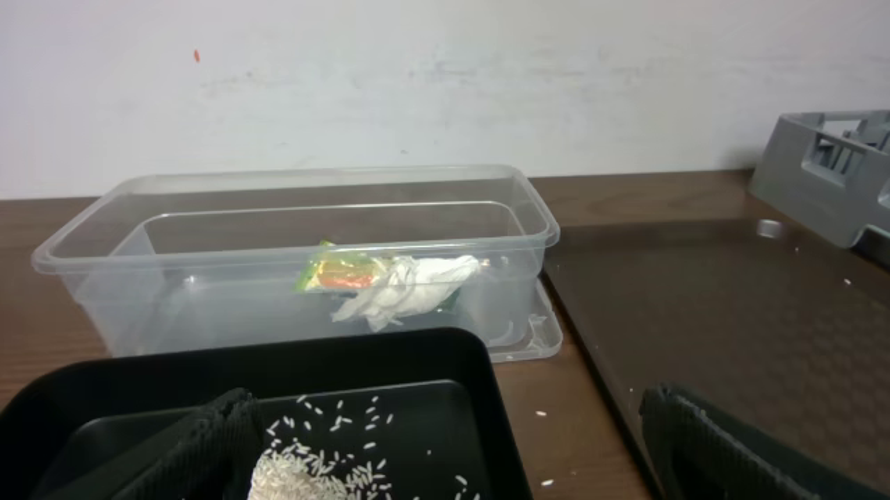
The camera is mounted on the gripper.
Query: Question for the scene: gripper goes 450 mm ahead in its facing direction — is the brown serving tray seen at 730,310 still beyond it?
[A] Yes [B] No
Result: [B]
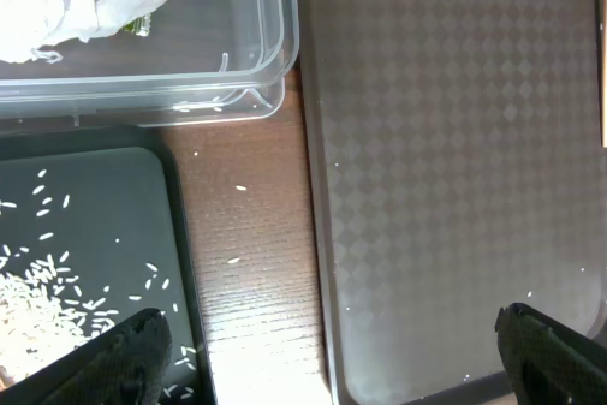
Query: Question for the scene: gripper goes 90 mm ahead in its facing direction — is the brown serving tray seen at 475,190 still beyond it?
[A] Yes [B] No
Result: [A]
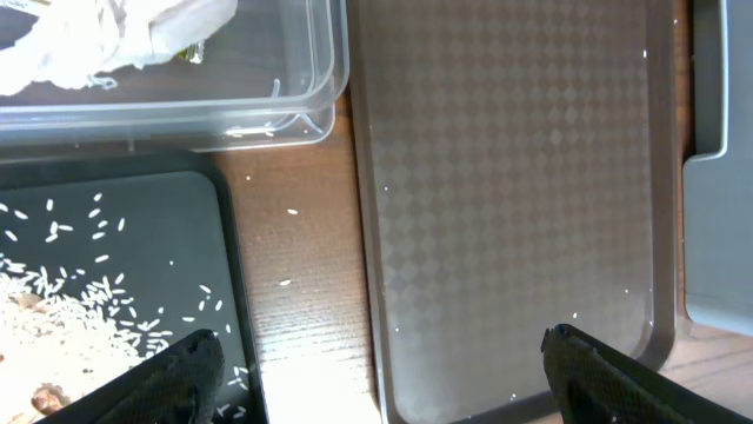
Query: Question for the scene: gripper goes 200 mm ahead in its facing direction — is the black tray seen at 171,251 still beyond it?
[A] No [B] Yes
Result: [A]
